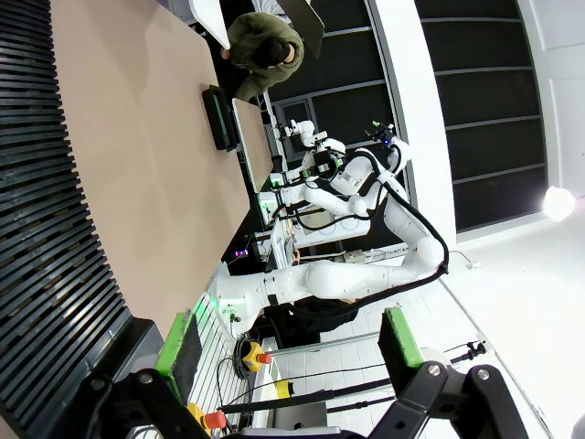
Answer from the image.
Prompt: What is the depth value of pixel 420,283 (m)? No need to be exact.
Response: 0.94m

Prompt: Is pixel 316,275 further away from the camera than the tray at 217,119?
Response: Yes

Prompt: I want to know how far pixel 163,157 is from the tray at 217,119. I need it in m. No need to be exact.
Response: 0.35m

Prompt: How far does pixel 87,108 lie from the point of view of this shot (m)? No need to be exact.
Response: 0.32m

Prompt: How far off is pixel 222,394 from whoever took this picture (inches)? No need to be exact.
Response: 34in

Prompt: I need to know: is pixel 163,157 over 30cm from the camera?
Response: Yes

